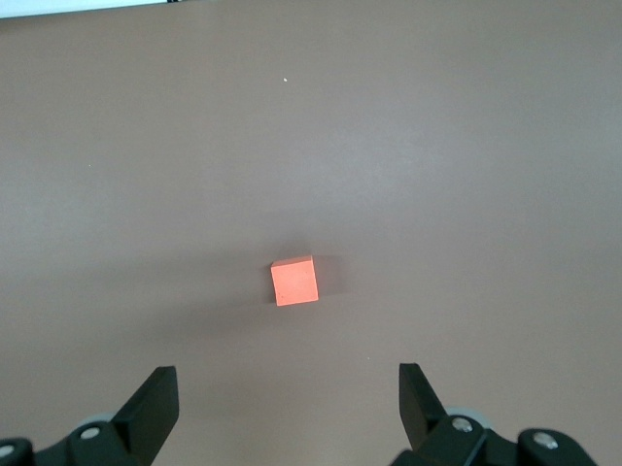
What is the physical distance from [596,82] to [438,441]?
70.2 centimetres

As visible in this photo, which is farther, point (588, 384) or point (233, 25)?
point (588, 384)

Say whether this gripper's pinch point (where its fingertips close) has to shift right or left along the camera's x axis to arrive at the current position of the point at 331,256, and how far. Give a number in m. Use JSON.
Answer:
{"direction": "right", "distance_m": 0.041}

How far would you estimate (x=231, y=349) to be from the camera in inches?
24.56

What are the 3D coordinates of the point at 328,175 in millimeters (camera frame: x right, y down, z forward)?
(25, -94, 599)

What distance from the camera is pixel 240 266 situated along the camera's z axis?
2.008 ft

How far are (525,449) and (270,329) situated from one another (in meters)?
0.552

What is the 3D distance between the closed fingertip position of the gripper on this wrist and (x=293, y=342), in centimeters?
47.5

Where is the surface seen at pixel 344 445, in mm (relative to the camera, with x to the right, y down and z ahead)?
(53, 361, 639)

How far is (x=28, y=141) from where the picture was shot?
0.593 metres

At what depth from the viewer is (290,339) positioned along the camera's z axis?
0.622 metres

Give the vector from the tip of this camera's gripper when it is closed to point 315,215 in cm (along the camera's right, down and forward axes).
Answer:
(1.4, -9.1, 44.1)

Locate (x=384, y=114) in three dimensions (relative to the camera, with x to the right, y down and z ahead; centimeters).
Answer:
(11.1, -19.0, 59.0)

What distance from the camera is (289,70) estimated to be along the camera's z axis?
58.4cm

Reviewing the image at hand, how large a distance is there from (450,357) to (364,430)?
191 mm

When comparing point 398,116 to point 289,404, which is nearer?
point 398,116

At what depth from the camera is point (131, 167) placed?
1.959 feet

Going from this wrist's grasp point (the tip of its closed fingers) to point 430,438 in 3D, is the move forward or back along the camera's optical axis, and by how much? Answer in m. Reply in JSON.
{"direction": "back", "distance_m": 0.062}

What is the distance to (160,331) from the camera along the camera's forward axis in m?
0.621

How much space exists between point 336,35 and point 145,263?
0.473 metres

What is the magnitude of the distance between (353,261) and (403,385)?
0.471 metres

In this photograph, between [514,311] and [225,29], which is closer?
[225,29]

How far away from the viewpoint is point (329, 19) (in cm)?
57.7

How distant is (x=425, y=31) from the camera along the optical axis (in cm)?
57.9

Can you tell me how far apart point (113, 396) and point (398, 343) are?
48.9 cm
